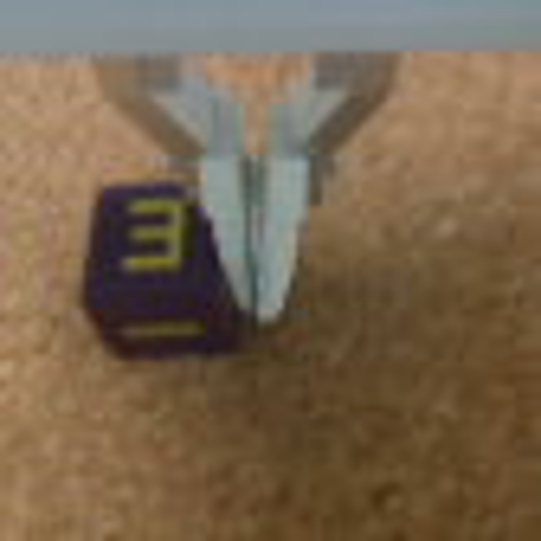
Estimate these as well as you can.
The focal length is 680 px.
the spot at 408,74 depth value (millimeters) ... 237
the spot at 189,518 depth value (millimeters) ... 163
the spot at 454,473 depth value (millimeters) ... 164
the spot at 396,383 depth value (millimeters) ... 177
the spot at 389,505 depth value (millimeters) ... 161
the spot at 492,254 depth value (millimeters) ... 196
